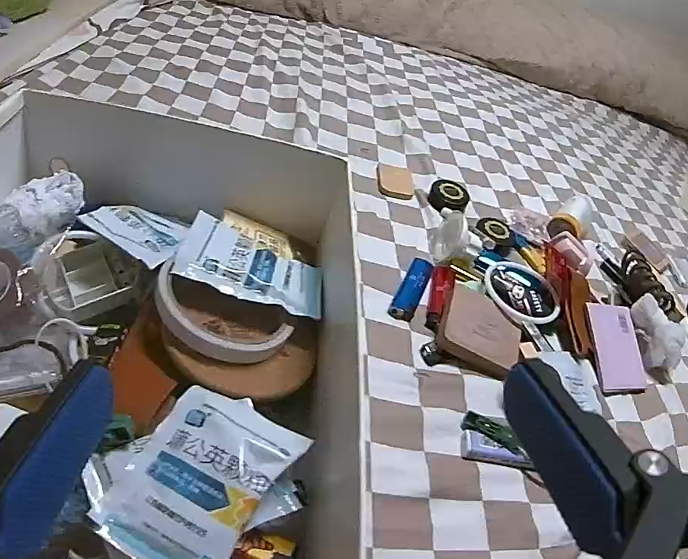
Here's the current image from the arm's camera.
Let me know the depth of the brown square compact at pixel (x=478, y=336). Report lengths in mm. 378 millimetres.
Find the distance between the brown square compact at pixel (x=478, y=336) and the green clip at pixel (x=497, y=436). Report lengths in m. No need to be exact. Just about 0.09 metres.
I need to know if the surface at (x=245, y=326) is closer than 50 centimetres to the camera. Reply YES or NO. YES
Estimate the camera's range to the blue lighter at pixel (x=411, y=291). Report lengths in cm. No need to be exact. 42 centimetres from the camera.
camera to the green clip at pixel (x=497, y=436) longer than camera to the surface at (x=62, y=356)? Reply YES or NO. YES
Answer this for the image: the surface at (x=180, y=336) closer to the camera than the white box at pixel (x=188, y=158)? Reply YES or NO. YES
